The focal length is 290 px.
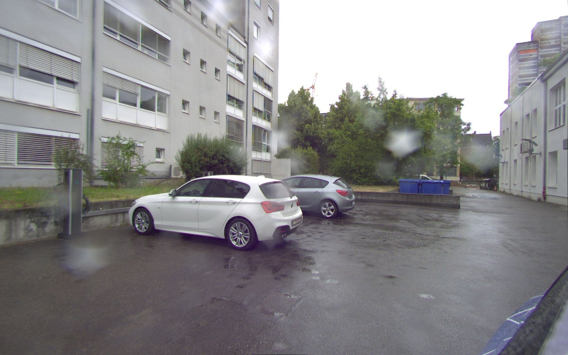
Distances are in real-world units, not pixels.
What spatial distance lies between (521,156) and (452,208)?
19.9m

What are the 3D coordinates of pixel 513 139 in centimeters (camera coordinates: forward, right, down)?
(2926, 2328, -335)

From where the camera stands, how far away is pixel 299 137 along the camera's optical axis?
3868 centimetres

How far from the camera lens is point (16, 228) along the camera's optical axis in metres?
5.73

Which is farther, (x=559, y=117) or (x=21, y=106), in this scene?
(x=559, y=117)

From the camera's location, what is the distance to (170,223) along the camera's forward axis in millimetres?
6523

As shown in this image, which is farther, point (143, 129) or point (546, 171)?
point (546, 171)

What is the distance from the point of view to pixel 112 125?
1369cm

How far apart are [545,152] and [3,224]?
93.2 feet

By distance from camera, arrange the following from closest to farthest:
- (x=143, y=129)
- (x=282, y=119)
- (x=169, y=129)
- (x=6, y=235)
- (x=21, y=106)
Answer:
1. (x=6, y=235)
2. (x=21, y=106)
3. (x=143, y=129)
4. (x=169, y=129)
5. (x=282, y=119)

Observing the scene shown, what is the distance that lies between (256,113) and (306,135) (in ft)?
45.6

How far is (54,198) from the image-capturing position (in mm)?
7504

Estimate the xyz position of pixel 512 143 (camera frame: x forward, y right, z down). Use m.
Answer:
(29.40, 23.27, -2.99)

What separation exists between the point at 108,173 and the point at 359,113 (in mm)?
20548

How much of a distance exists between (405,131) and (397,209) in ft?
34.2

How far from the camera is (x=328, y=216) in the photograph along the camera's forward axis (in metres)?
10.3

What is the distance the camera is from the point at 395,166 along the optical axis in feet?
79.0

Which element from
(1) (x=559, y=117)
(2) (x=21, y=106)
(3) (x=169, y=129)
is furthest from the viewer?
(1) (x=559, y=117)

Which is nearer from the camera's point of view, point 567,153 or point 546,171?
point 567,153

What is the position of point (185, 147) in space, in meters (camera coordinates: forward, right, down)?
(13.47, -4.32, -1.19)

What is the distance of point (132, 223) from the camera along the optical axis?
279 inches

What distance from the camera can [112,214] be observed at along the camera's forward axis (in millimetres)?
7681

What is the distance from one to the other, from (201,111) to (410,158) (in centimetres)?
1596
